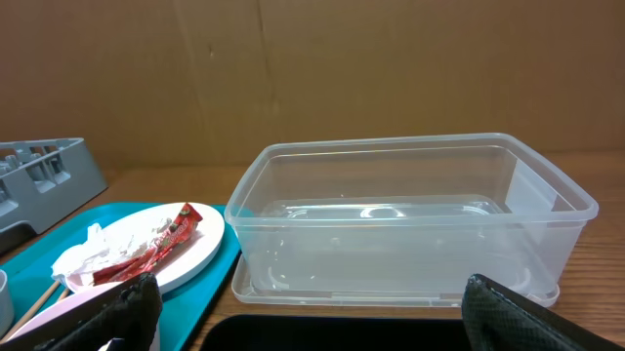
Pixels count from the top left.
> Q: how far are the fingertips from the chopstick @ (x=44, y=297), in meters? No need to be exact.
0.41 meters
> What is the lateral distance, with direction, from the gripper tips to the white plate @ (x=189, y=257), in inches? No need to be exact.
6 inches to the left
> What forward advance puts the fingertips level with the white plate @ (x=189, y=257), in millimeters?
239 millimeters
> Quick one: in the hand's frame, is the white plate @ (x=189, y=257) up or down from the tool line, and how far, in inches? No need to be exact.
7 inches down
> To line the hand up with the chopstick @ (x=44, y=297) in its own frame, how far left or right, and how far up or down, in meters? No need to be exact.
0.30 meters to the left, 0.20 meters down
